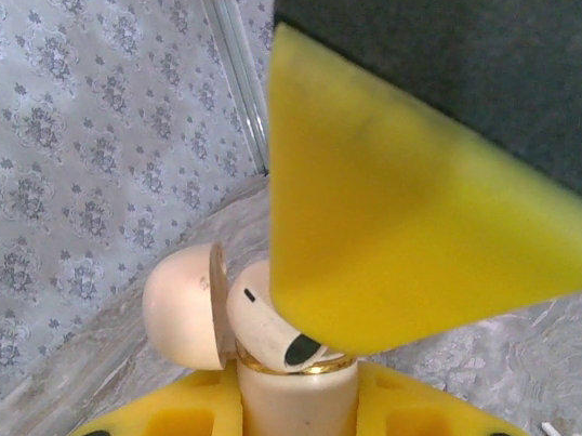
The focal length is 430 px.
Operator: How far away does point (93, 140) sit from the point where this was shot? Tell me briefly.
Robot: 55.9 cm.
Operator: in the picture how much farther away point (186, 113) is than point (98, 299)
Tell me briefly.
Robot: 12.8 cm farther.
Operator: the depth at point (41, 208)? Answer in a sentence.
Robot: Point (41, 208) sits about 50.4 cm away.
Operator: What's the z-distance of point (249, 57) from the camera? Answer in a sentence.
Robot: It's 77.2 cm away.
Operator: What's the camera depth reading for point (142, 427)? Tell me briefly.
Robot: Roughly 6.7 cm.
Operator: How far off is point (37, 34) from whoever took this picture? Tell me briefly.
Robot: Estimated at 49.4 cm.
